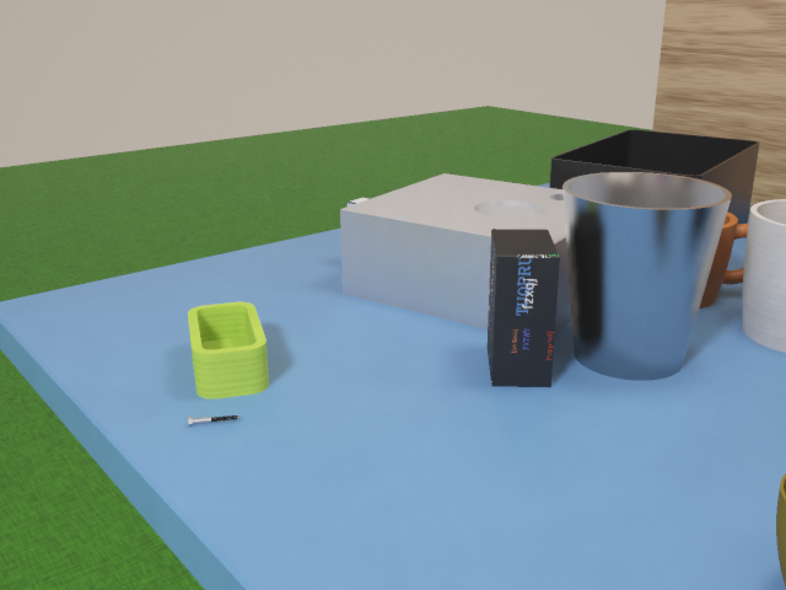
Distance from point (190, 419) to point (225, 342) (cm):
9.6
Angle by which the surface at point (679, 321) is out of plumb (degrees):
8
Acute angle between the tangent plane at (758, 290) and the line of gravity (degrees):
5
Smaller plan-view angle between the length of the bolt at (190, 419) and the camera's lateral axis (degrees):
11
